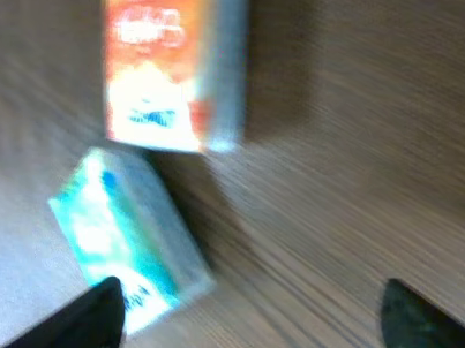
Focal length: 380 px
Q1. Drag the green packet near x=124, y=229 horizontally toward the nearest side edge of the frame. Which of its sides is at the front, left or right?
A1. left

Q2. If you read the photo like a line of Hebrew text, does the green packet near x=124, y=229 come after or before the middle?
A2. after

